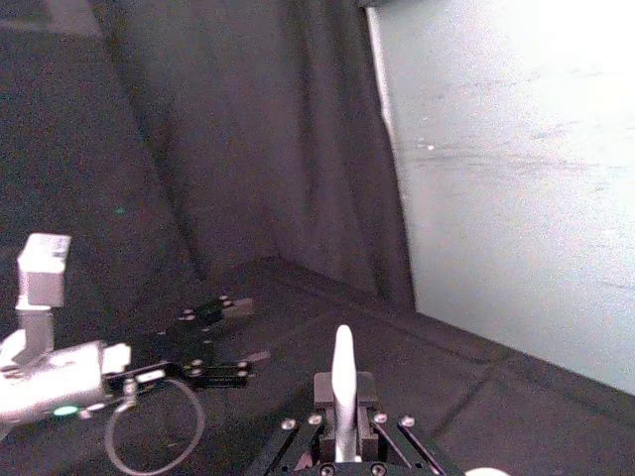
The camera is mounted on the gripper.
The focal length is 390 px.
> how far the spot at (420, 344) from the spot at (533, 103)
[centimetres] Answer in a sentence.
The spot at (533, 103) lies at a distance from the spot at (420, 344) of about 43.5 cm.
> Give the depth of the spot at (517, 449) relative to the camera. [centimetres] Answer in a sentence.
From the viewpoint of this photo, the spot at (517, 449) is 33.7 cm away.
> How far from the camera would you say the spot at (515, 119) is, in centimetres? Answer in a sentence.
From where the picture was taken, the spot at (515, 119) is about 65.4 cm away.
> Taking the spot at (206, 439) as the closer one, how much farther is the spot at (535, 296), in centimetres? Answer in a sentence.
How much farther the spot at (535, 296) is than the spot at (206, 439) from the camera: 31.8 cm.
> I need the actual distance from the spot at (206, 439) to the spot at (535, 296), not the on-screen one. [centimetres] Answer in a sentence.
The vector from the spot at (206, 439) to the spot at (535, 296) has a length of 63.2 cm.
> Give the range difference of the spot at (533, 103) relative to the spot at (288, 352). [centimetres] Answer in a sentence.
The difference in camera distance, the spot at (533, 103) minus the spot at (288, 352), is 8.3 cm.
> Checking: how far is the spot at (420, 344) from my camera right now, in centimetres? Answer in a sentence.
The depth of the spot at (420, 344) is 48.9 cm.
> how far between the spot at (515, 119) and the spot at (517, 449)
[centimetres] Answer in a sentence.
The spot at (515, 119) and the spot at (517, 449) sit about 52.4 cm from each other.
